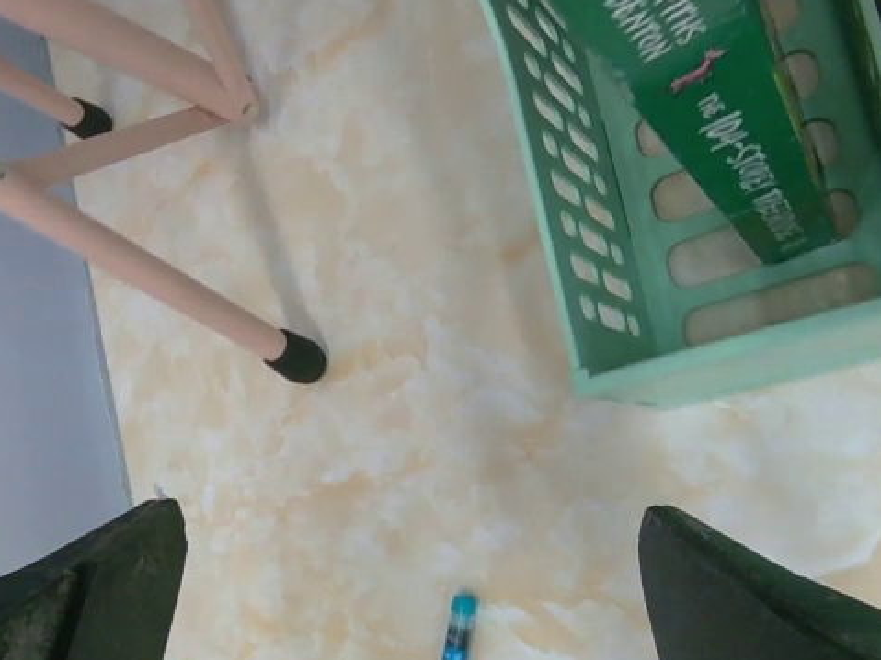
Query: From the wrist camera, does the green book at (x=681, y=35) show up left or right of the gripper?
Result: right
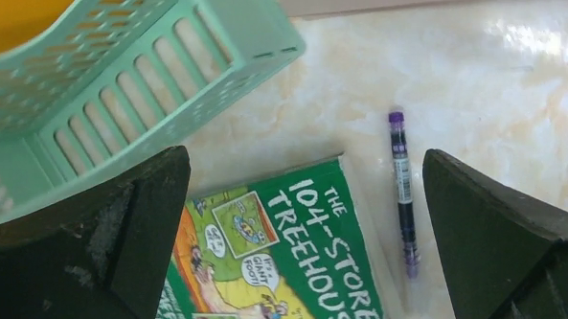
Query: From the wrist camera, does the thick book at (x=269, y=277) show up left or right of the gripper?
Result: left
